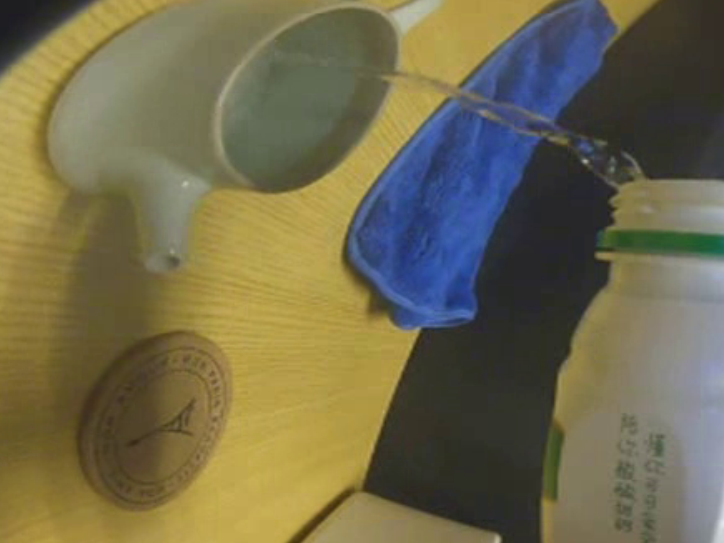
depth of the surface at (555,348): 47 cm
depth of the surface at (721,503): 6 cm
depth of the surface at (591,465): 8 cm
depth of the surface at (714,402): 6 cm
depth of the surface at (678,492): 6 cm
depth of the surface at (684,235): 7 cm
